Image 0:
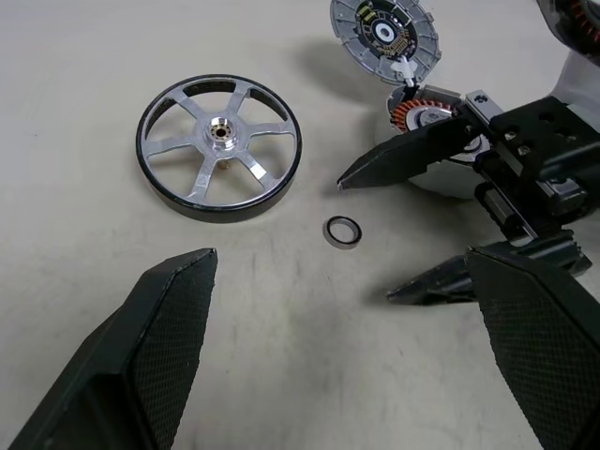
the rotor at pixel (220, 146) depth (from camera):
178 millimetres
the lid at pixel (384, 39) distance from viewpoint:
249 millimetres
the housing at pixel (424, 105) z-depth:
234 millimetres
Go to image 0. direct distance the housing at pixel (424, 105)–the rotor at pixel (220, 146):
135 millimetres
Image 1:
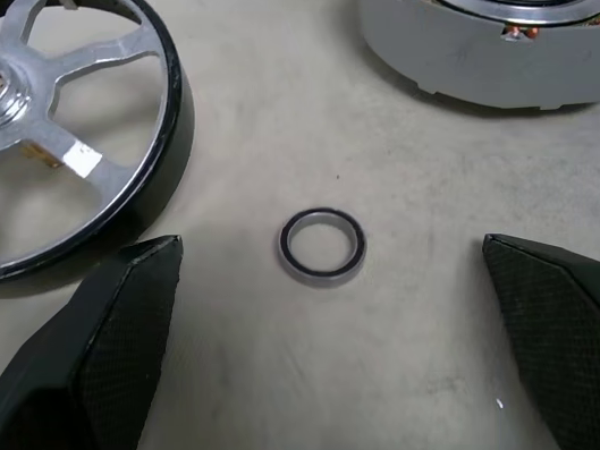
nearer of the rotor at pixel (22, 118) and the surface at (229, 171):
The rotor at pixel (22, 118)
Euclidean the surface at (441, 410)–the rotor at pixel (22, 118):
102 millimetres
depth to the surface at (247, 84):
137 millimetres
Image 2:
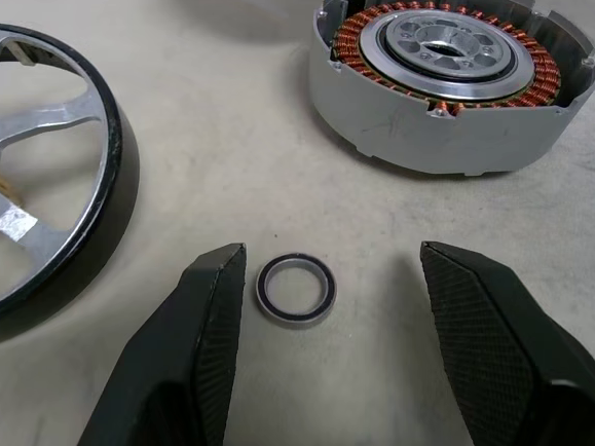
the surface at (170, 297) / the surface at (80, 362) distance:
28 millimetres
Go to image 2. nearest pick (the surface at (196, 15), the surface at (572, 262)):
The surface at (572, 262)
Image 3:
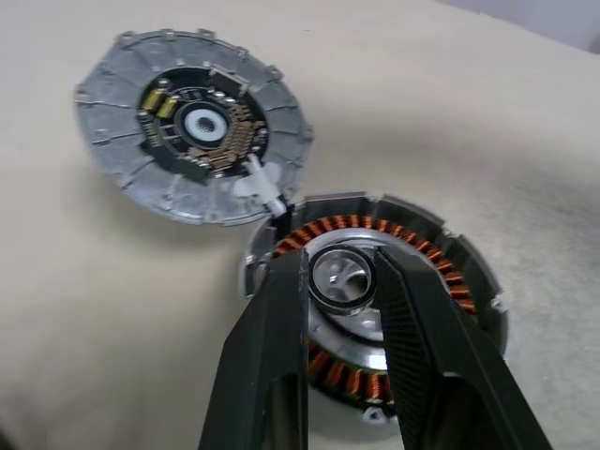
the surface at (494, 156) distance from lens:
238 millimetres
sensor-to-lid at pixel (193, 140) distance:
144 millimetres
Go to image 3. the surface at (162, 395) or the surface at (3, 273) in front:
The surface at (162, 395)
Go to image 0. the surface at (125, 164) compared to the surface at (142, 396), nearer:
The surface at (142, 396)
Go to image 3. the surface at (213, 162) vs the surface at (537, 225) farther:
The surface at (537, 225)
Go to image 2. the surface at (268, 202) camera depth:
120 millimetres
